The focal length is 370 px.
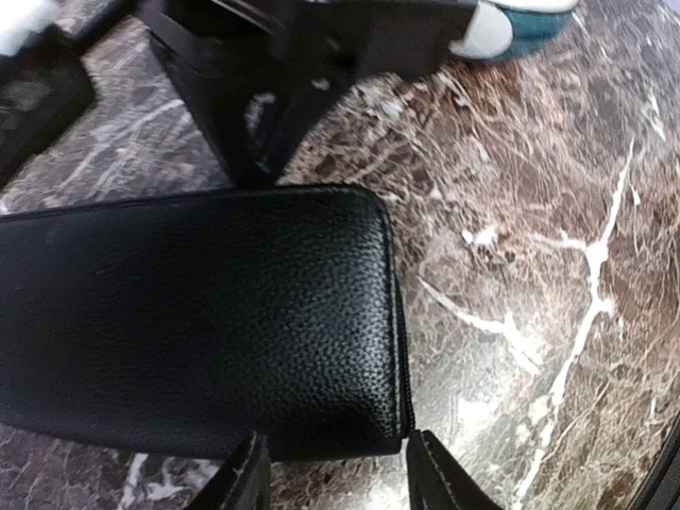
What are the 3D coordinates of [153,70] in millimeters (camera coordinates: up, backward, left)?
(116, -189, 111)

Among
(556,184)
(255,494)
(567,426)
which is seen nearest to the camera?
(255,494)

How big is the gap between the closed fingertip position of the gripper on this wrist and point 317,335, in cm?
4.0

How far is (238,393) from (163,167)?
12.1cm

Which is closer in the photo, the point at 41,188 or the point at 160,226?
the point at 160,226

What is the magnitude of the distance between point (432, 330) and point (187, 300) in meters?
0.10

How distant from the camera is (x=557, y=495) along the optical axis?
0.13 metres

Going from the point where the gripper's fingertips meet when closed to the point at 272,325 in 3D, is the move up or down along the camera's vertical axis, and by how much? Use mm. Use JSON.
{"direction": "up", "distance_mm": 30}

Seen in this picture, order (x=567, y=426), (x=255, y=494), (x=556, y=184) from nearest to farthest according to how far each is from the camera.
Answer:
1. (x=255, y=494)
2. (x=567, y=426)
3. (x=556, y=184)

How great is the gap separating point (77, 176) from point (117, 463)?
15.6 cm

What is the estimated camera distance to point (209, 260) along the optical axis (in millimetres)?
125

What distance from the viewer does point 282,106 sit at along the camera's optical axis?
0.13m

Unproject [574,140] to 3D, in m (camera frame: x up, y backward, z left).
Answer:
(0.067, -0.173, -0.142)

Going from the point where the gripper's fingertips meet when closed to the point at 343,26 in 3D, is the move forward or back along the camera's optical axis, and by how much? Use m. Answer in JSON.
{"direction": "back", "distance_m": 0.037}

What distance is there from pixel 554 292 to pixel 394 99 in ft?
0.42

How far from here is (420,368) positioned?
0.14 metres

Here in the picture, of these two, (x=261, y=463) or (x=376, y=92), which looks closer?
(x=261, y=463)

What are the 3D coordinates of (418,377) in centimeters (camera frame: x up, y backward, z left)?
(-5.1, -14.4, -3.7)

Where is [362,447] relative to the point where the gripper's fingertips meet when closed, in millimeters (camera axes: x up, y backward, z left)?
(-12, -22, -9)

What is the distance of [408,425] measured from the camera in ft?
0.39

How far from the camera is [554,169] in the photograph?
0.17 m

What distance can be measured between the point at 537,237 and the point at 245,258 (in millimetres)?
135

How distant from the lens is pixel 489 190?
0.17 m

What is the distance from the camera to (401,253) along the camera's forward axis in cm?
15.8

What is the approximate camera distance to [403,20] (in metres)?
0.06

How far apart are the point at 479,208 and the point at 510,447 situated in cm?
11.2
